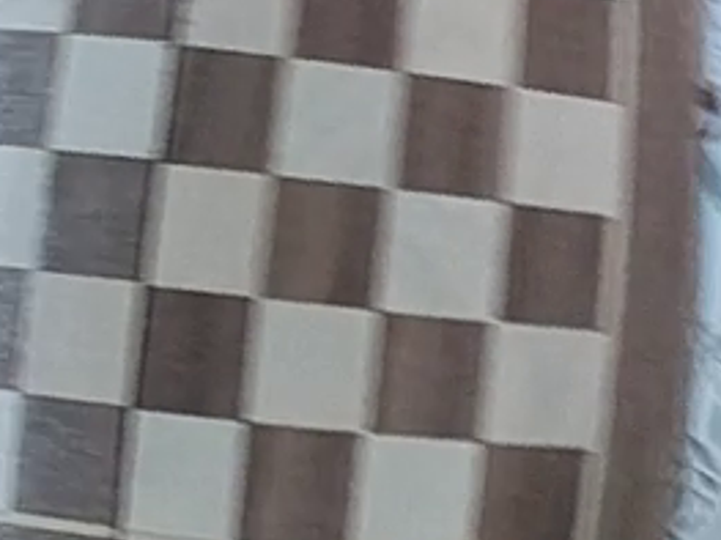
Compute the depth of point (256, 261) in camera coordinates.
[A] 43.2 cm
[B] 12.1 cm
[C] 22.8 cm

C

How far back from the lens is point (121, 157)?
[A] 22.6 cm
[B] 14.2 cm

A

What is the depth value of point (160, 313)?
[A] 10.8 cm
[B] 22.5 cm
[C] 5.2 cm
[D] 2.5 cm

B

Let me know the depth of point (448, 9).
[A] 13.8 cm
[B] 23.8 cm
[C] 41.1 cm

B

